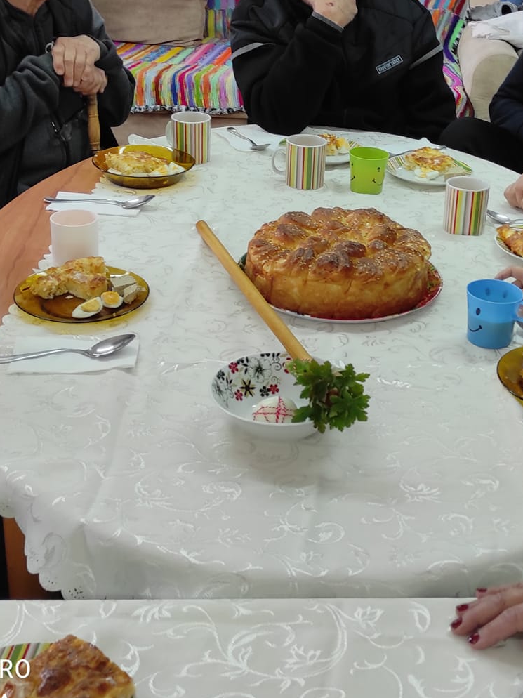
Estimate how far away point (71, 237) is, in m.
1.619
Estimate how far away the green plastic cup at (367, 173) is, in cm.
209.6
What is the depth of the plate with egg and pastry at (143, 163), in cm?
208.2
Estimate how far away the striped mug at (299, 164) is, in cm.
208.2
